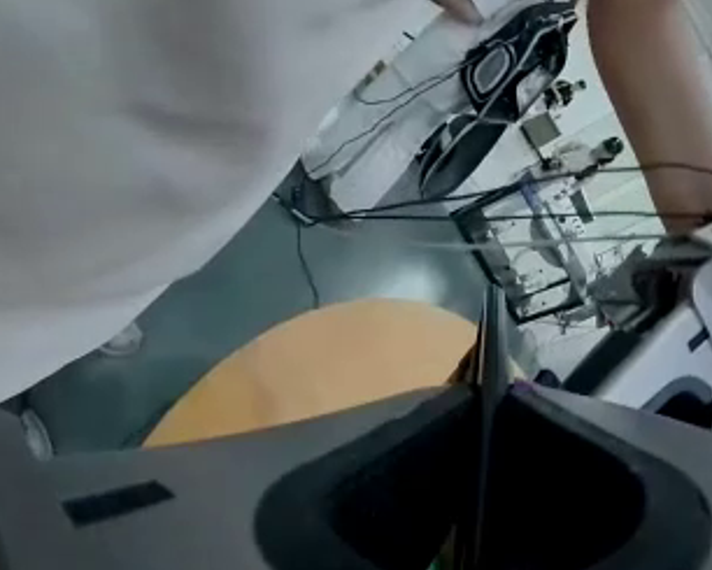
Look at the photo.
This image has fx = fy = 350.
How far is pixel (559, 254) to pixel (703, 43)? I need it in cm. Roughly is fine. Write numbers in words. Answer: two hundred thirty-seven centimetres
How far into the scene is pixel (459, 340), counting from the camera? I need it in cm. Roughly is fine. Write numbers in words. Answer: sixty-nine centimetres
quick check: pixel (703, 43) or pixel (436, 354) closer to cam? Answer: pixel (436, 354)
